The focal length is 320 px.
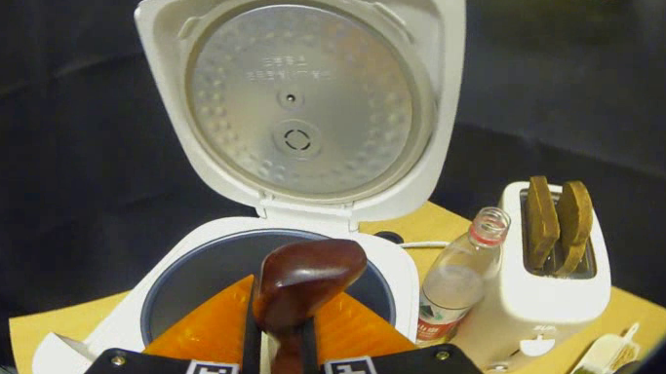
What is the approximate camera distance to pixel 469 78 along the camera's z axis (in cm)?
42.5

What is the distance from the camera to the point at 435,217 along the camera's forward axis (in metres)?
0.600

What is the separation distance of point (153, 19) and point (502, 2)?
0.442 meters

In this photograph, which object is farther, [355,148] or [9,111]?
[9,111]

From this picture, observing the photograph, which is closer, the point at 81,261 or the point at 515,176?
the point at 515,176

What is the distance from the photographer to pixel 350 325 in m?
0.106

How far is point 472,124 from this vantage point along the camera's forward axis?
463mm

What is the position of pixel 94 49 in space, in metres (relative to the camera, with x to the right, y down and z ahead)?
(-0.552, -0.356, 0.509)

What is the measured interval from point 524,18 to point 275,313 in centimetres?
48.0

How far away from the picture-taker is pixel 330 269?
0.291 ft

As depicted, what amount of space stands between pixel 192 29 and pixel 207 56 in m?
0.024

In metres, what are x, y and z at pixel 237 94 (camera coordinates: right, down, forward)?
(-0.065, -0.072, 0.202)

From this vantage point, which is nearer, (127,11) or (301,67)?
(301,67)

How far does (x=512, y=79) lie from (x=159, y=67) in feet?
1.479

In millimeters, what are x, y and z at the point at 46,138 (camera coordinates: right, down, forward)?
(-714, -111, 538)

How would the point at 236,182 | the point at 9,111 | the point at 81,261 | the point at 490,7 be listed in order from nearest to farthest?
the point at 236,182, the point at 490,7, the point at 9,111, the point at 81,261

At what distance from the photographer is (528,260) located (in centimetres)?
24.6

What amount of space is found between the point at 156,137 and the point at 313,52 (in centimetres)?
69.1

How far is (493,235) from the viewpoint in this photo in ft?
0.667

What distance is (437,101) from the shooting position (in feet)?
0.589

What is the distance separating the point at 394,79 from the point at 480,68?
0.322 meters

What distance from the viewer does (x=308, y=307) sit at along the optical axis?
97mm

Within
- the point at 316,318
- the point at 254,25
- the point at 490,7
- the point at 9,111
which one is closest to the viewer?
the point at 316,318
